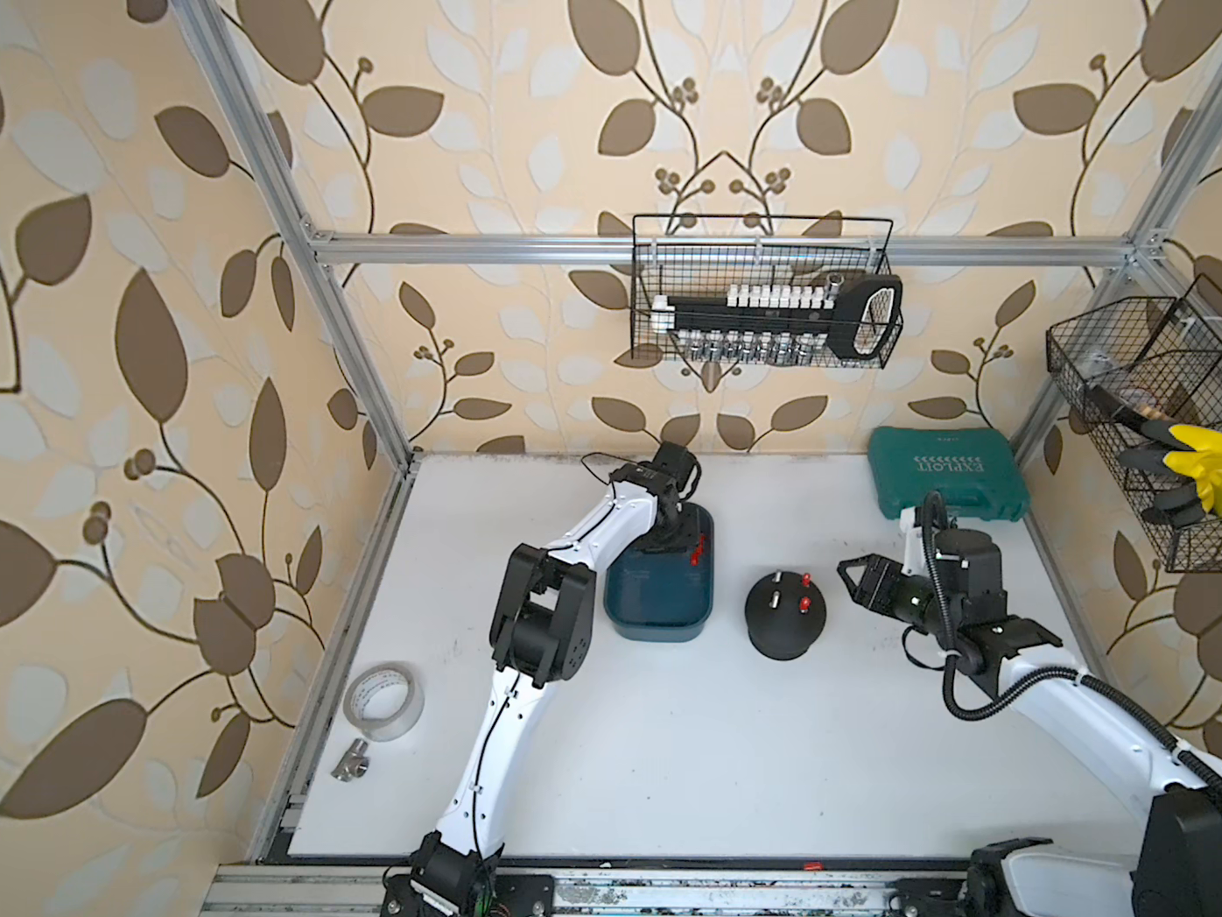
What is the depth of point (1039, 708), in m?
0.564
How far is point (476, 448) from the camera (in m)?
1.259
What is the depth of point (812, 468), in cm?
122.0
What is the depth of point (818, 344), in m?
0.889
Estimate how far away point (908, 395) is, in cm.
115.6
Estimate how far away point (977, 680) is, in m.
0.631
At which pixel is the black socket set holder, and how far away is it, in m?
(861, 315), 0.853 m
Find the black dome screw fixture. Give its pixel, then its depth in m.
(771, 643), 0.940 m
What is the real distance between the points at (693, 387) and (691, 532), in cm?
30.3
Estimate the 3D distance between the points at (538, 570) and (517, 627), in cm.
6.4
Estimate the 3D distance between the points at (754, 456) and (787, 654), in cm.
43.9
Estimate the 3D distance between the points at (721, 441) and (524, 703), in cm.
72.7
